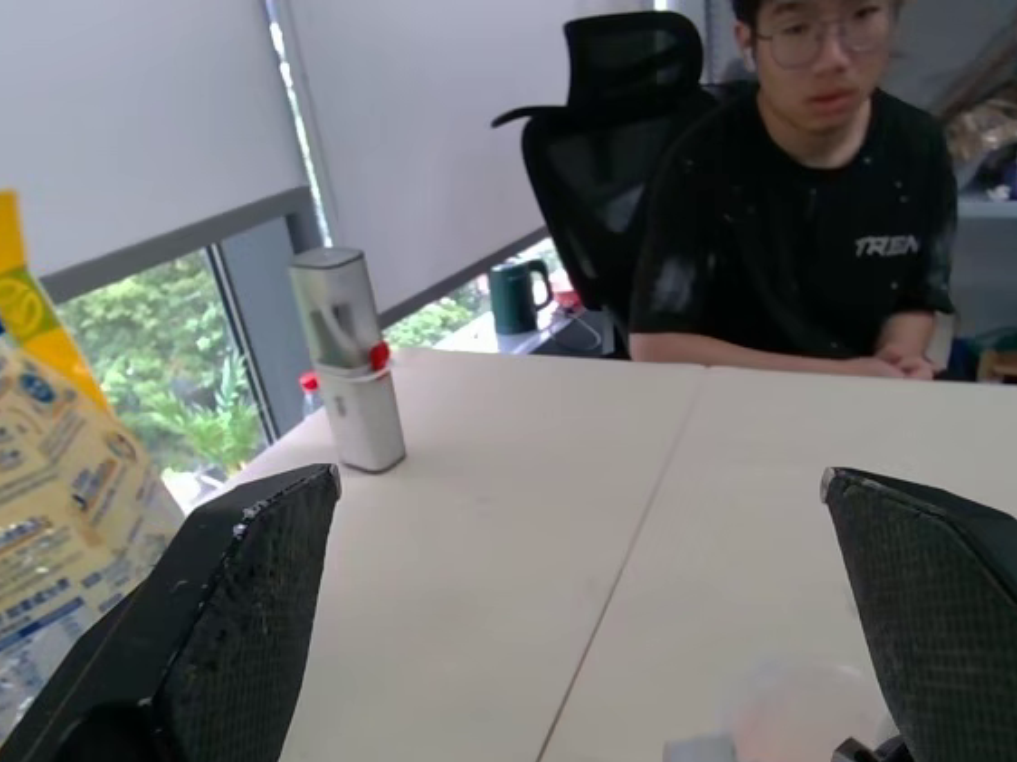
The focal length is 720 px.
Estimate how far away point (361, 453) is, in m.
0.602
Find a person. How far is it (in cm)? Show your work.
Pixel: (802, 200)
Endpoints: (656, 174), (955, 193)
Size in pixels = √((955 − 656)² + (193 − 174)²) = 300 px
Actual size ≈ 39.8 cm
Depth = focal length × actual size ÷ size in pixels = 720 × 39.8 ÷ 300 = 95.5 cm
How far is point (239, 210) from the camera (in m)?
0.916
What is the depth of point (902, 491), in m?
0.085
